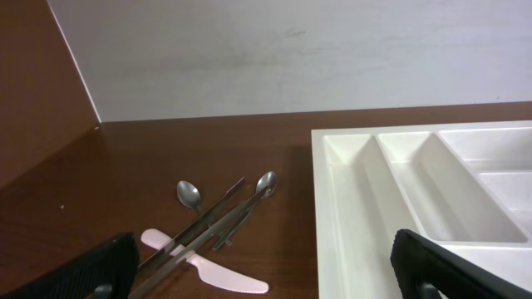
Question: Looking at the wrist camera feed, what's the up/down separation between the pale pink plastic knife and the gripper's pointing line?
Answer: down by 6.4 in

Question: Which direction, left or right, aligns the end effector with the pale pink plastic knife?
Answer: left

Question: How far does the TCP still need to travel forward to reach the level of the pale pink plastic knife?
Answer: about 4.7 in

